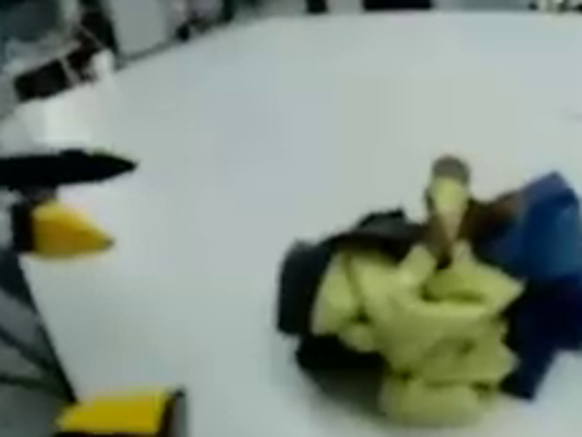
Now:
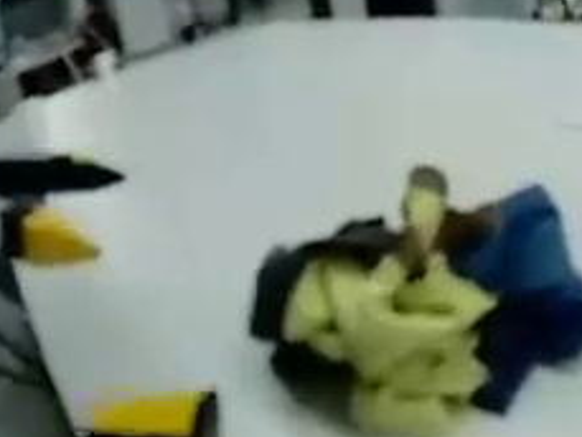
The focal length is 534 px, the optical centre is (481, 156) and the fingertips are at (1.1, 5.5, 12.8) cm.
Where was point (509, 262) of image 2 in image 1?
[532, 249]
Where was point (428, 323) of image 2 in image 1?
[458, 312]
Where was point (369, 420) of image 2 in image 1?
[399, 409]
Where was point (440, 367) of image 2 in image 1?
[470, 354]
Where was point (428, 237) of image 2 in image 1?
[452, 226]
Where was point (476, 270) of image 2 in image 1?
[501, 258]
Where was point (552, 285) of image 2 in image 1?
[574, 272]
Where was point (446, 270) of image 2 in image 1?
[471, 259]
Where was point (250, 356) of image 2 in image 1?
[276, 350]
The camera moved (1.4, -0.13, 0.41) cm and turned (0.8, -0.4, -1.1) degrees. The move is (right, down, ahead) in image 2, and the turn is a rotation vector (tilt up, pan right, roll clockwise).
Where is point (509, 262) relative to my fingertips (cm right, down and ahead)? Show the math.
In image 1: (532, 249)
Lens distortion: small
Without the rotation = (532, 249) rotated by (-0.8, 0.4, 1.1) degrees = (534, 258)
Parallax in x = 534 − 509 = 25 px
Pixels from centre = 534 − 481 = 53 px
Depth = (focal length × move right − pixels from centre × move ahead) / parallax = (534 × 1.4 − 53 × 0.41) / 25 = (747.6 − 21.73) / 25 = 725.87 / 25 = 29.0 cm
Right of the camera = (x − centre x) × depth / focal length = (509 − 481) × 29.0 / 534 = 1.5 cm
Down from the camera = (y − centre y) × depth / focal length = (262 − 156) × 29.0 / 534 = 5.8 cm
Offset = (right, down, depth) − fingertips = (1.5, 5.8, 29.0) − (1.1, 5.5, 12.8) = (0.4, 0.3, 16.2) cm
Would closing now pinch that exact spot? no
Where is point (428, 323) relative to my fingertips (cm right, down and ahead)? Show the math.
In image 1: (458, 312)
Lens distortion: small
Without the rotation = (458, 312) rotated by (-0.8, 0.4, 1.1) degrees = (459, 320)
Parallax in x = 459 − 428 = 31 px
Pixels from centre = 459 − 481 = -22 px
Depth = (focal length × move right − pixels from centre × move ahead) / parallax = (534 × 1.4 − (-22) × 0.41) / 31 = (747.6 − (-9.02)) / 31 = 756.62 / 31 = 24.4 cm
Right of the camera ≈ -2.5 cm
Down from the camera ≈ 7.9 cm
Offset = (right, down, depth) − fingertips = (-2.5, 7.9, 24.4) − (1.1, 5.5, 12.8) = (-3.6, 2.4, 11.6) cm
Would closing now pinch that exact spot? no
